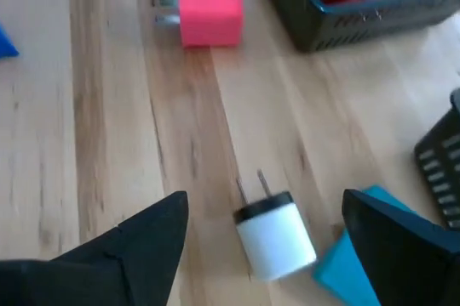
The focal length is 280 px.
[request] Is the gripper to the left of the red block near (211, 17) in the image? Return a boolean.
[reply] False
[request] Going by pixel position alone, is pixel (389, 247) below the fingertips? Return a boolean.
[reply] True.
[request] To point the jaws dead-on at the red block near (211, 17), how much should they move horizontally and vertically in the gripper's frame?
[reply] Go 0.031 meters left and 0.075 meters up.
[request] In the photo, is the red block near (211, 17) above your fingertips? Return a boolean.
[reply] True.
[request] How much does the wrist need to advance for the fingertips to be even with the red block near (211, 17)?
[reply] Close to 0.087 meters.
